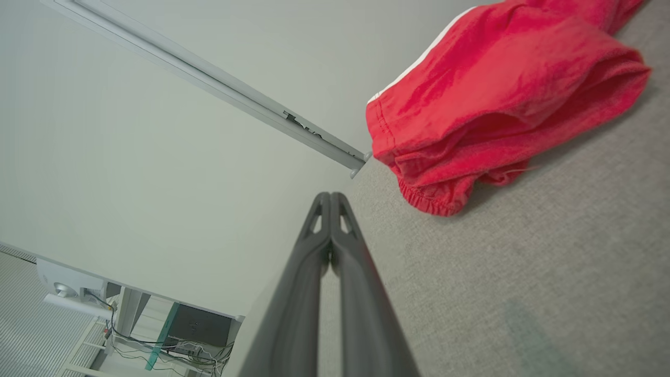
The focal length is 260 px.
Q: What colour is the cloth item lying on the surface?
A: The cloth item is red with a white edge.
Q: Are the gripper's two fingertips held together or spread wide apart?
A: The two fingertips are held together.
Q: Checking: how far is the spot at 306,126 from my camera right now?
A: Somewhere near 72.6 centimetres.
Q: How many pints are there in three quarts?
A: There are six pints in three quarts.
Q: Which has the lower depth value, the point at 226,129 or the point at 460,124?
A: That would be the point at 460,124.
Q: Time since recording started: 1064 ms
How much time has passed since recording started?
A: 1064 ms
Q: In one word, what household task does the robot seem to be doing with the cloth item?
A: Folding
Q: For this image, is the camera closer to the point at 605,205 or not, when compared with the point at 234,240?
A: Yes.
